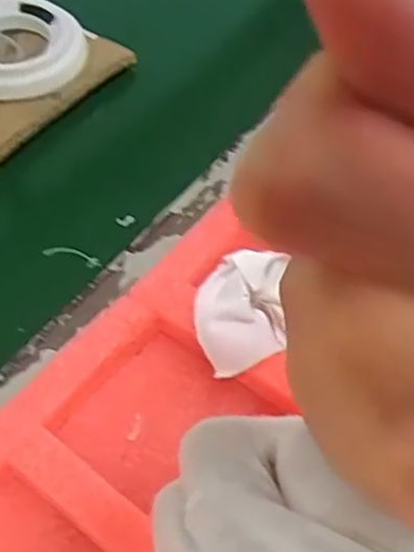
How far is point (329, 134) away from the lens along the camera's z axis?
8.4 cm

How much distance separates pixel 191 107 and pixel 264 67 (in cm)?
11.4

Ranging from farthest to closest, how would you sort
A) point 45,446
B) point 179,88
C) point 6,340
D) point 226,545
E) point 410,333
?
1. point 179,88
2. point 6,340
3. point 45,446
4. point 226,545
5. point 410,333

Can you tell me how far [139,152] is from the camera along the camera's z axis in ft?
3.20

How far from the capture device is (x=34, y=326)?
46.0 centimetres

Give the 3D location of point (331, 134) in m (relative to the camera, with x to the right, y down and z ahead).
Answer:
(0.015, -0.017, 0.084)

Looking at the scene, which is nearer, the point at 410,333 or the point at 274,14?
the point at 410,333

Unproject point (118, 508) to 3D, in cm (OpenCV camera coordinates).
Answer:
(-2.6, 6.7, 19.8)

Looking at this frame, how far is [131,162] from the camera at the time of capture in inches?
38.79

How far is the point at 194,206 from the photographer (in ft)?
1.00

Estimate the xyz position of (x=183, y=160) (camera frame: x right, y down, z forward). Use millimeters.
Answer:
(-32, -161, 980)

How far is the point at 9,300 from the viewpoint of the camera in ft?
1.49

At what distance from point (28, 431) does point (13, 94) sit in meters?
0.19

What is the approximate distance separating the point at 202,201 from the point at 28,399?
0.414 ft

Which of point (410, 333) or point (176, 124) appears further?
point (176, 124)

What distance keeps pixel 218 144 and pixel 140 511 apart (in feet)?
2.61

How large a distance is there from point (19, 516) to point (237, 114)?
77.9 cm

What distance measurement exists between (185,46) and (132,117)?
0.13 metres

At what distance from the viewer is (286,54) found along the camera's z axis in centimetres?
84.6

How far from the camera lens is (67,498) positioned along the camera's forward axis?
0.20 m

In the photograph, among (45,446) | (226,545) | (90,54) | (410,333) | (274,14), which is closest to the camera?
(410,333)

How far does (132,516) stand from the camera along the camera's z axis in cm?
19.6

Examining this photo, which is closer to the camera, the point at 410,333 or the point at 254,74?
the point at 410,333
